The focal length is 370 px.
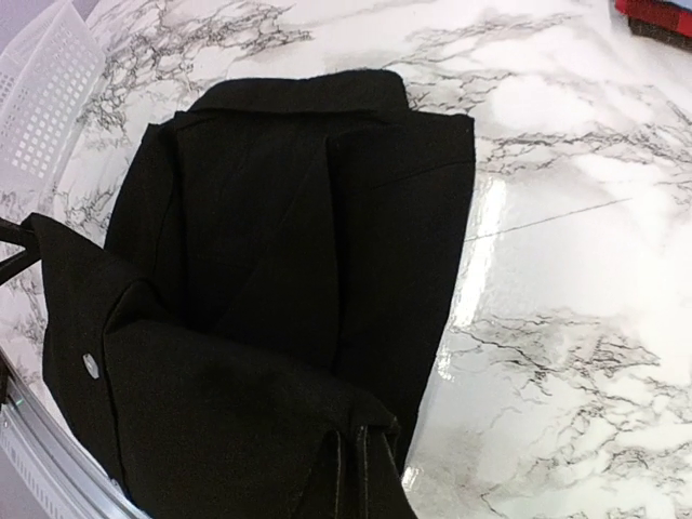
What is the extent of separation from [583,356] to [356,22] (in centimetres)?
26.4

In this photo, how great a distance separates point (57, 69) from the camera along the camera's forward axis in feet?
0.98

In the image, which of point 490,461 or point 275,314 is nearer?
point 490,461

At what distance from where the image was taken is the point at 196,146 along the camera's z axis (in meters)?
0.24

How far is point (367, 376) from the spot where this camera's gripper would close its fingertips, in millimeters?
80

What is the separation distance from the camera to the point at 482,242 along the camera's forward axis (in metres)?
0.18

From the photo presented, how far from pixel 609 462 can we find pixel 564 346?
67mm

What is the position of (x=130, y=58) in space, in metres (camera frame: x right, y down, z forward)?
(-0.244, -0.233, 0.351)

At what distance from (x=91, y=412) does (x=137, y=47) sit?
0.40 meters

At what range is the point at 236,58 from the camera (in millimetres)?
276

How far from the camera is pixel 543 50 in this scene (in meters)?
0.19

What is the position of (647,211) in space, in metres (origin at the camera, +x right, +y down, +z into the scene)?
(0.164, -0.024, 0.149)

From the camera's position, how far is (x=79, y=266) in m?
0.16

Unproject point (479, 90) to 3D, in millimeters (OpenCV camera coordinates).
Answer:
(85, -99, 197)

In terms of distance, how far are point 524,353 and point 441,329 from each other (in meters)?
0.04

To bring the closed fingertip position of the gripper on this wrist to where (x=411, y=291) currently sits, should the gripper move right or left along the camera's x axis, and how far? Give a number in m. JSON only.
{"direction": "right", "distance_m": 0.035}

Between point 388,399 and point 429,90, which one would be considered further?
point 429,90

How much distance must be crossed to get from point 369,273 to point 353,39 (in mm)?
174

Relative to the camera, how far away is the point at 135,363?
14.5 centimetres

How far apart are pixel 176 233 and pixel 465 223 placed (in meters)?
0.18

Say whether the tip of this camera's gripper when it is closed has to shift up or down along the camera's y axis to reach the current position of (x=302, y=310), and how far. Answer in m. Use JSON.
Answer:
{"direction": "up", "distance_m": 0.024}

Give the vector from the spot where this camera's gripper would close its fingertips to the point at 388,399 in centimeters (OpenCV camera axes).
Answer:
(2.4, 1.7, 7.6)

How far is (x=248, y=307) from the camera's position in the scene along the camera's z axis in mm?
198

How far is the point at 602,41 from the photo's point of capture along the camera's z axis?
0.572 feet

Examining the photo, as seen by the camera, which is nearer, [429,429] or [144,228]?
[429,429]
